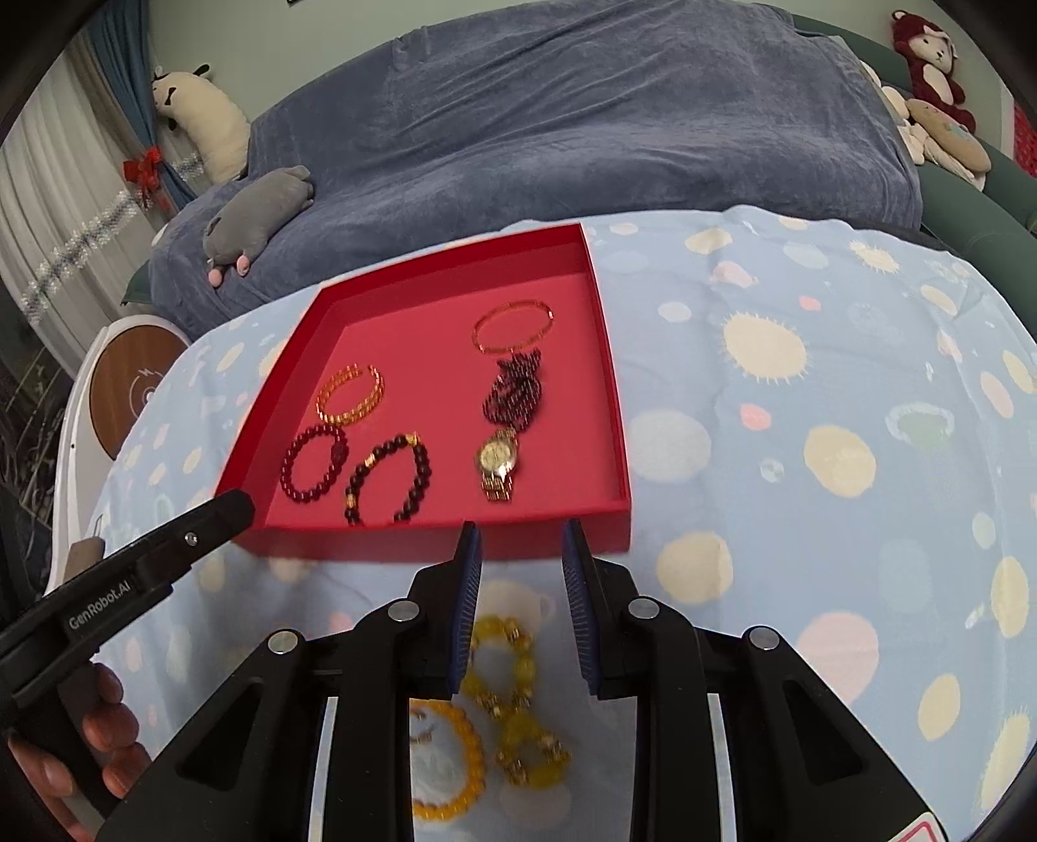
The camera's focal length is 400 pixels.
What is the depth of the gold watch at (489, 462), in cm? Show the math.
Physical size ≈ 2.1 cm
Edges: (475, 461), (515, 466)
Size in the image = √((515 − 475)² + (466 − 461)²) = 40 px
Distance = focal length × physical size / size in the image = 400 × 2.1 / 40 = 21.0 cm
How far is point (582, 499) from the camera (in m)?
0.20
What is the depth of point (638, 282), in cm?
29.6
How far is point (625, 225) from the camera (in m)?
0.36
